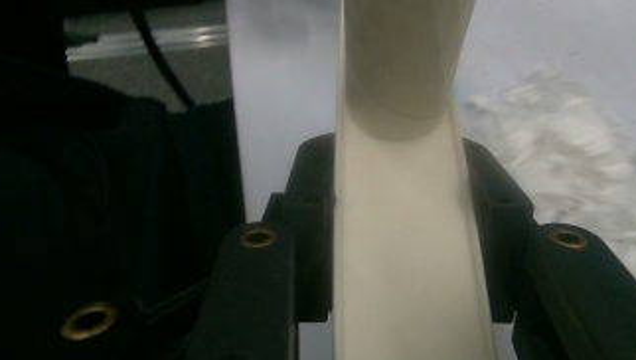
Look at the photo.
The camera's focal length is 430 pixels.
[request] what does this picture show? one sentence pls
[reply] A wrist camera view of a black gripper on either side of a long cream-colored object above a pale surface, with a whitish pile off to the right.
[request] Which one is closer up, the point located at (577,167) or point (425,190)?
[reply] point (425,190)
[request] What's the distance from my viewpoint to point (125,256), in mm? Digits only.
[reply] 238
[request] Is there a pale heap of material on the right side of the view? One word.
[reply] Yes
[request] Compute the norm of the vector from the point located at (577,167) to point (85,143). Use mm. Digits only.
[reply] 298
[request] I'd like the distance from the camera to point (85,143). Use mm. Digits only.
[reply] 291
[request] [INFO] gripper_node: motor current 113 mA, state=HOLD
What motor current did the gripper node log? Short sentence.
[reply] The gripper node logged a motor current of 113 mA.
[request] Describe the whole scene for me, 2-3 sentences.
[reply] A long cream-colored piece with a rounded, cylinder-like part at its far end sits between the black gripper fingers, over a pale work surface. A loose whitish heap lies to the right. The left side is mostly dark fabric-like material, with a black cable and a grey floor area behind it.
